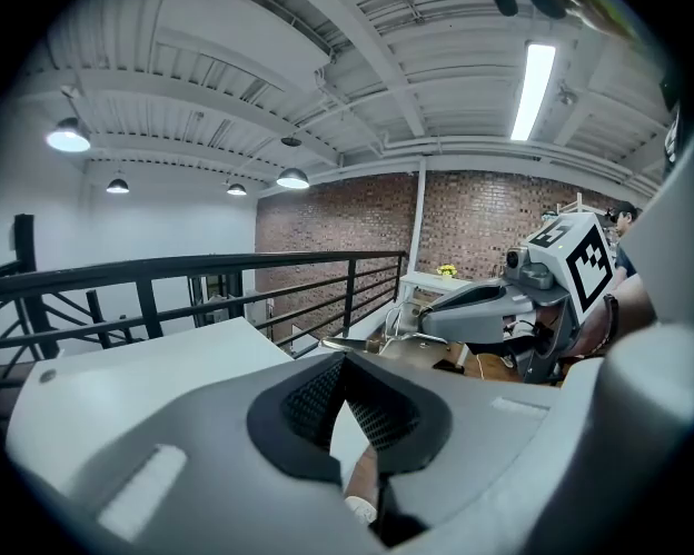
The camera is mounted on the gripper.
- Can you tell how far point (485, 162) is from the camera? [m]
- 1.679 m
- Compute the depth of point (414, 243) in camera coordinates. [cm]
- 252.2 cm
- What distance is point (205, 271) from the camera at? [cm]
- 59.6 cm
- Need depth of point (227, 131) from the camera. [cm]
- 206.9 cm
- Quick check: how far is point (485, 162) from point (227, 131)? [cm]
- 440.1 cm
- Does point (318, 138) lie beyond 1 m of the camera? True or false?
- true
